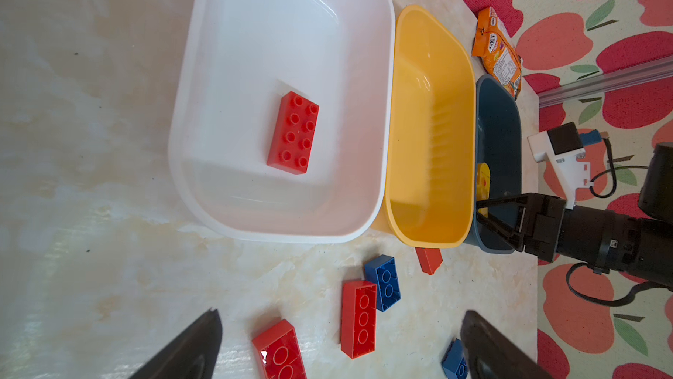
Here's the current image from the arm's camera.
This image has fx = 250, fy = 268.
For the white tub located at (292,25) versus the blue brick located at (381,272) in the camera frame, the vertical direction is up.
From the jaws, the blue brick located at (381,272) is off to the right as seen in the photo.
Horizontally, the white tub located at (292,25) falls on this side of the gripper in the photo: left
